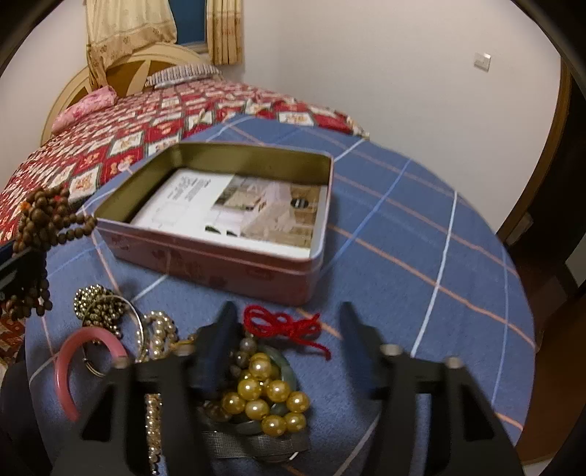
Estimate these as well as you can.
Input: Distance between point x=377, y=127 and the gold beads at x=256, y=409 please
Output: Approximately 1641 millimeters.
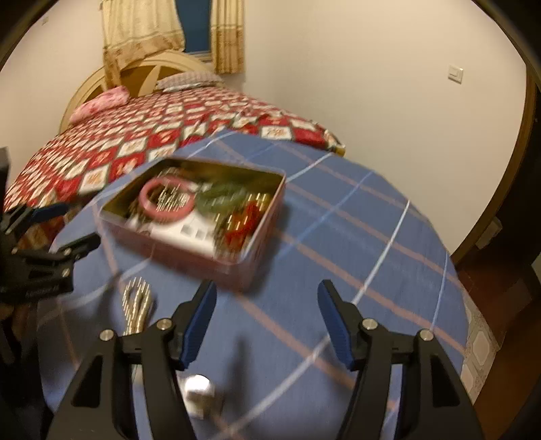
Input: Distance between the blue plaid cloth at x=338, y=237 and the open red tin at x=189, y=250 please
Output: Approximately 173 millimeters.
